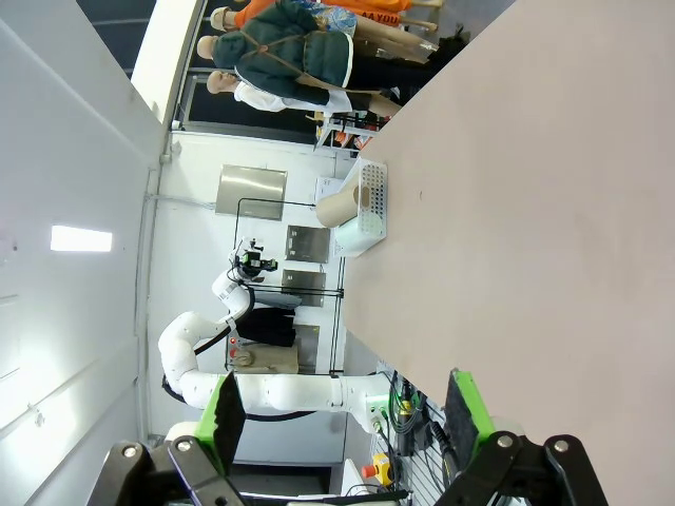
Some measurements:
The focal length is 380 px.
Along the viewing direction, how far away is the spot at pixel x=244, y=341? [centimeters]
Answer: 405.0
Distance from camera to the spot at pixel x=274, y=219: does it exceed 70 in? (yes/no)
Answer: Yes
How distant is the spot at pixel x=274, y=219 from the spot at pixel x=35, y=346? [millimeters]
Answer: 2864
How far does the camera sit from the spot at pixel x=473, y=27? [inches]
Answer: 79.0
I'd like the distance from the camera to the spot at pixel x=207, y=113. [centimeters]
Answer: 405.5
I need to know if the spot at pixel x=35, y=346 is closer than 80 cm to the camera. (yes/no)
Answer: No
